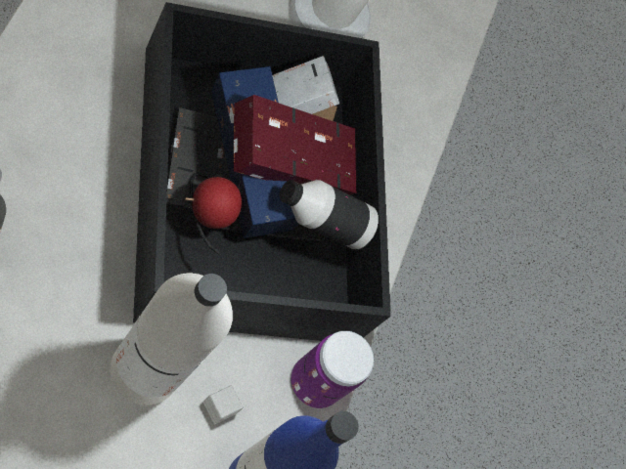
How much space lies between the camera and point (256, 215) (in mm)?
1482

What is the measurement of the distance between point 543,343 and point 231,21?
1212mm

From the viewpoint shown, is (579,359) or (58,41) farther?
(579,359)

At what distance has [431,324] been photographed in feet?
7.895

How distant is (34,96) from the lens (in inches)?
61.05

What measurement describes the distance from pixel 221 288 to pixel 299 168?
1.090 ft

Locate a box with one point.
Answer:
(291, 145)

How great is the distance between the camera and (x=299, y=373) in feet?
4.885

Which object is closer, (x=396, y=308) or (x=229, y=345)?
(x=229, y=345)

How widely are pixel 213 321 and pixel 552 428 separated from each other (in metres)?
1.360

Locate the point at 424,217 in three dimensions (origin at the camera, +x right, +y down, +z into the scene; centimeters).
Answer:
(23.7, -3.6, 249.9)

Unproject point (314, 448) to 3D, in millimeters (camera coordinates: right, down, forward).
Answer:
(2, 226, 1243)

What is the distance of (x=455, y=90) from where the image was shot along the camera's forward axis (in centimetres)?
179.7

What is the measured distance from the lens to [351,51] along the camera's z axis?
1631mm

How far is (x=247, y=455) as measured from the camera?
138.1cm

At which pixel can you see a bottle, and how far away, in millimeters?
(171,337), 1236 millimeters

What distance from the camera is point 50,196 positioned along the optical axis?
59.27 inches

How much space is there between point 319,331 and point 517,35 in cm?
146.9

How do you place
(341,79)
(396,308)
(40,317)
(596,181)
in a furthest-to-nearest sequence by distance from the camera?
(596,181)
(396,308)
(341,79)
(40,317)
